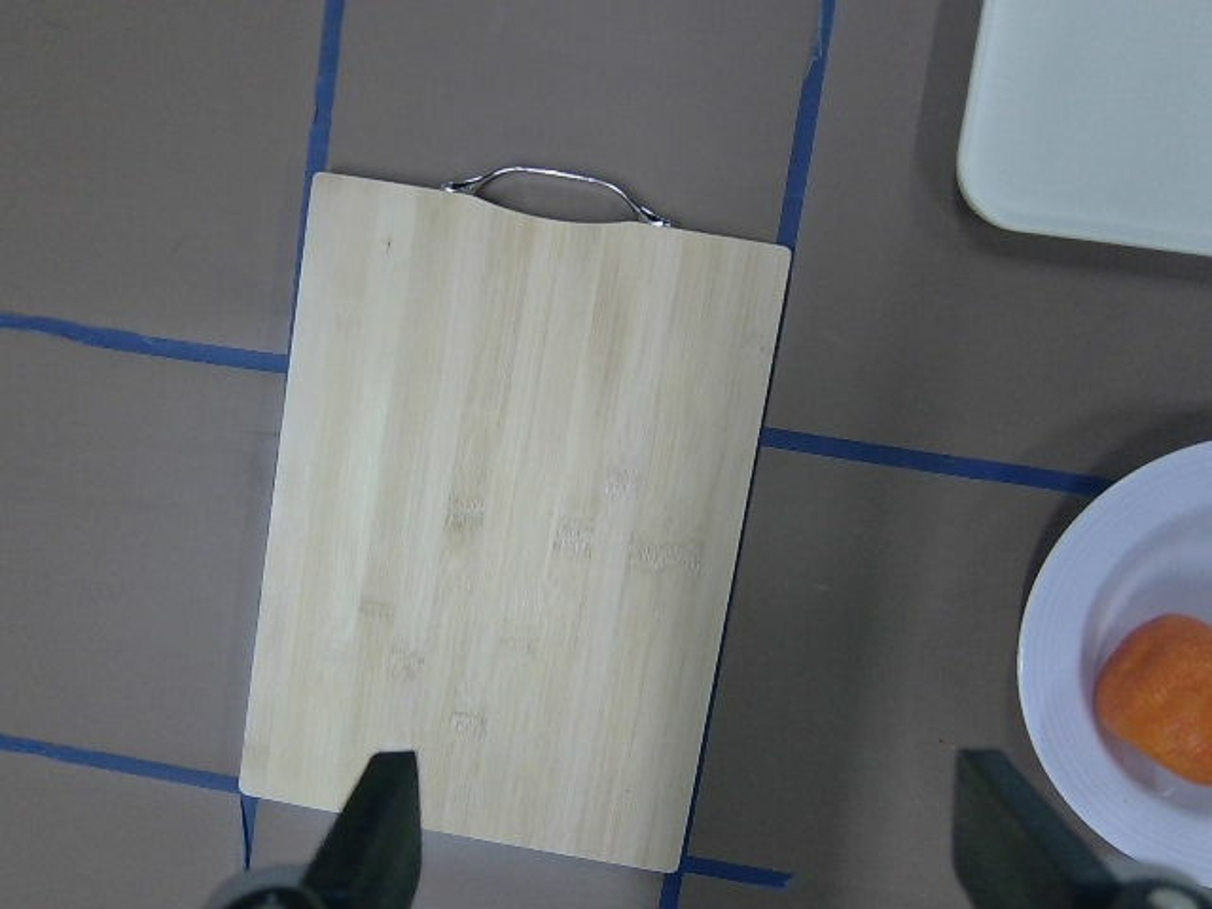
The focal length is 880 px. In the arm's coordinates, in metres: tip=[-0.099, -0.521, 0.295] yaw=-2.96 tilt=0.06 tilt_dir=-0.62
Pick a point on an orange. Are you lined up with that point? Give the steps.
Orange: at (1156, 682)
Going straight down, the gripper lands at: (664, 528)
Error right in the image ≈ 0.236 m
Error up in the image ≈ -0.076 m
Image right, in the arm's axes = (cos(yaw), sin(yaw)) = (cos(-2.96), sin(-2.96)) = (-0.984, -0.181)
Image up, in the arm's axes = (-sin(yaw), cos(yaw)) = (0.181, -0.984)
Move = error right × image right + error up × image up = 0.236 × (-0.984, -0.181) + (-0.076) × (0.181, -0.984) = (-0.246, 0.032) m
Goal = tip + move = (-0.099, -0.521) + (-0.246, 0.032) = (-0.345, -0.489) m
Length of the move = √((-0.246)² + 0.032²) = 0.248 m
Lined up (within 0.02 m)? 0.248 ≥ 0.02, so no
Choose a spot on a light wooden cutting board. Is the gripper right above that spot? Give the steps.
Light wooden cutting board: at (527, 396)
Going straight down, the gripper lands at: (664, 528)
Error right in the image ≈ -0.070 m
Error up in the image ≈ 0.070 m
Image right, in the arm's axes = (cos(yaw), sin(yaw)) = (cos(-2.96), sin(-2.96)) = (-0.984, -0.181)
Image up, in the arm's axes = (-sin(yaw), cos(yaw)) = (0.181, -0.984)
Move = error right × image right + error up × image up = -0.070 × (-0.984, -0.181) + 0.070 × (0.181, -0.984) = (0.082, -0.056) m
Goal = tip + move = (-0.099, -0.521) + (0.082, -0.056) = (-0.017, -0.577) m
Length of the move = √(0.082² + (-0.056)²) = 0.099 m
Lined up (within 0.02 m)? 0.099 ≥ 0.02, so no
